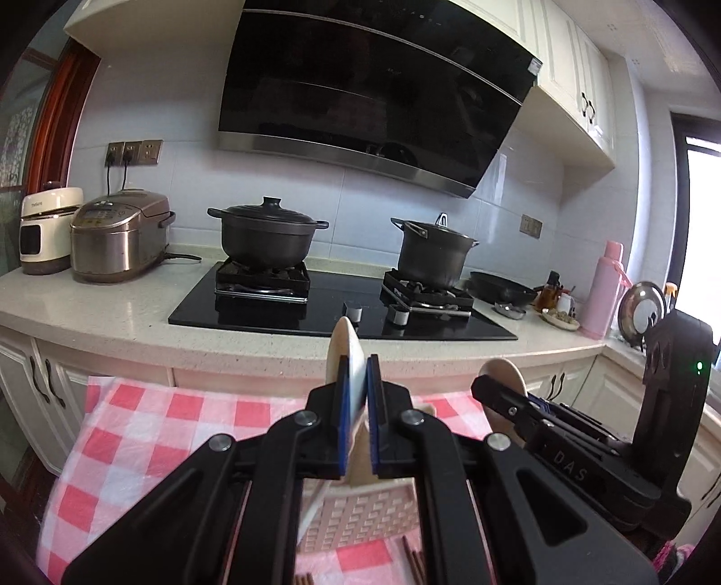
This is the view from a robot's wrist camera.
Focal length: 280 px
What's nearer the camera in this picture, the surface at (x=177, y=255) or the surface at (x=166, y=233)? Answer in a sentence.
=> Checking the surface at (x=177, y=255) against the surface at (x=166, y=233), the one with less depth is the surface at (x=166, y=233).
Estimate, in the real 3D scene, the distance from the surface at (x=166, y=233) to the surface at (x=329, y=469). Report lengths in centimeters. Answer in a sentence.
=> The distance of the surface at (x=166, y=233) from the surface at (x=329, y=469) is about 82.6 centimetres.
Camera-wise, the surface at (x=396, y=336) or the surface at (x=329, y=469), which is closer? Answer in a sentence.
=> Looking at the surface at (x=396, y=336) and the surface at (x=329, y=469), the camera sits closer to the surface at (x=329, y=469).
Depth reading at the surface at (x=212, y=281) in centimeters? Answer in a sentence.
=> The camera is separated from the surface at (x=212, y=281) by 61.6 centimetres.
